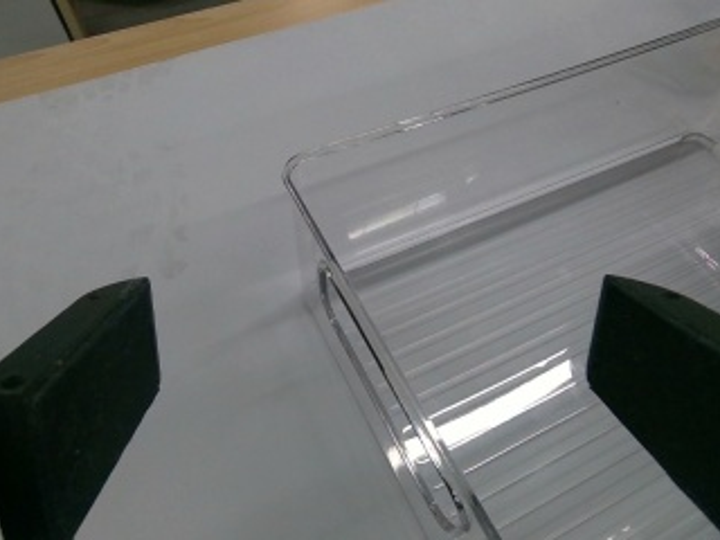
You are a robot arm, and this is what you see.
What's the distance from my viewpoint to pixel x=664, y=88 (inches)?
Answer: 12.8 inches
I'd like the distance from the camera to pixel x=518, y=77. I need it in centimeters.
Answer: 33.0 centimeters
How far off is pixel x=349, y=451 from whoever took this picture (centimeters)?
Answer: 18.6 centimeters
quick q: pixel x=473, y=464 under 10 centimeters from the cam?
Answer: no
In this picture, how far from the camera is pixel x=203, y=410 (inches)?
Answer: 7.6 inches
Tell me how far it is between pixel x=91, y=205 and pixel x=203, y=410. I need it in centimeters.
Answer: 13.8 centimeters
